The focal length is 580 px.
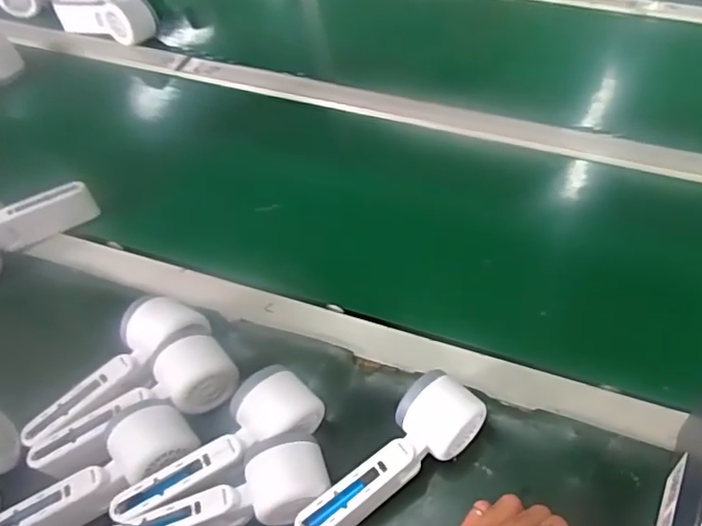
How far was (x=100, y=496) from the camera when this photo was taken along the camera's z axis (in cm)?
49.1

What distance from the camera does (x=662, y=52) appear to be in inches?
47.39

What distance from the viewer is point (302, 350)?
1.873 feet

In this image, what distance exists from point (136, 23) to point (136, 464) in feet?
2.323

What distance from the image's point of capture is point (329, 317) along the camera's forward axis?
1.971 ft

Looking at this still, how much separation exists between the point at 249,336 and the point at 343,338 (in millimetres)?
94

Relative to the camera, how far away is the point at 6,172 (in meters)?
0.992

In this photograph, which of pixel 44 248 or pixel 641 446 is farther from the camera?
pixel 44 248

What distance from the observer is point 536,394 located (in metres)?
0.492

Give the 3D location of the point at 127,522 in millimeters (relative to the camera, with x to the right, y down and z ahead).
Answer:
(-162, 197, 458)

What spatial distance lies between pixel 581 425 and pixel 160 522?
34.0cm

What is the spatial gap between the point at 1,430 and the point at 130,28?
2.084ft

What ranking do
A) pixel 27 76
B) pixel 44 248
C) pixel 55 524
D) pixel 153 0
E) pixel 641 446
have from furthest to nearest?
pixel 153 0 > pixel 27 76 > pixel 44 248 > pixel 55 524 > pixel 641 446

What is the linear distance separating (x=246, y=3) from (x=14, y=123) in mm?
463

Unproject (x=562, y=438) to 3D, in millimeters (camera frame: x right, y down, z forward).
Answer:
(180, 150, 458)

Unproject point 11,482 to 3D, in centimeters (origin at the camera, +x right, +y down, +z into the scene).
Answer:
(-28.0, 19.1, 54.7)

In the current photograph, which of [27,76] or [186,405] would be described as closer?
[186,405]

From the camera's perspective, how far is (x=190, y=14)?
1.220 m

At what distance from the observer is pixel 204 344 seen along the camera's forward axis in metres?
0.550

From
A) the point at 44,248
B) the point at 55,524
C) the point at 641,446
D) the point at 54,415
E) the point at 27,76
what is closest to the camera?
the point at 641,446

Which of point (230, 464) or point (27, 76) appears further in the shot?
point (27, 76)

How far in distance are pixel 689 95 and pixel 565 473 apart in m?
1.121

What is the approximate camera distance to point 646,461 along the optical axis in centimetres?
42.1
